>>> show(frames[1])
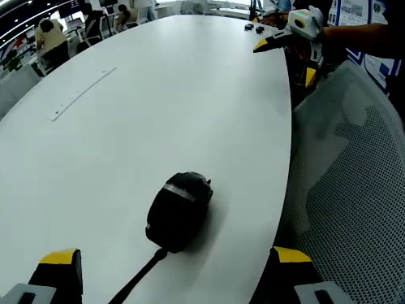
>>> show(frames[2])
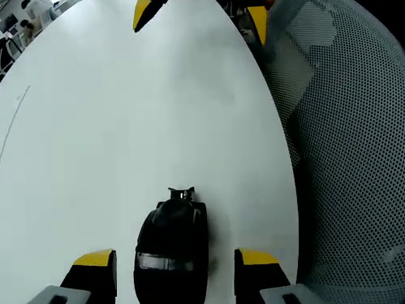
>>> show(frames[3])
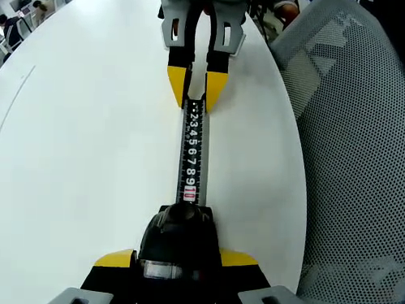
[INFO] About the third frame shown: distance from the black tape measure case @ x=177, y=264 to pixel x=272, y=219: 12.0 cm
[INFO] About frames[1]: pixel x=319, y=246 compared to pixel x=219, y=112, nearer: pixel x=319, y=246
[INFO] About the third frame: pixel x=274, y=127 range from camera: 19.2 cm
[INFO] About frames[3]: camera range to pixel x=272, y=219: 15.5 cm
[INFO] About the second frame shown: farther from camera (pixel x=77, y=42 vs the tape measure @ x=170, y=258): pixel x=77, y=42
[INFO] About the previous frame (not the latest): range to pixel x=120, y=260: 14.9 cm
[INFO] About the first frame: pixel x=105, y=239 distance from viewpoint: 20.1 cm
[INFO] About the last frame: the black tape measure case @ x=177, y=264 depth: 7.1 cm
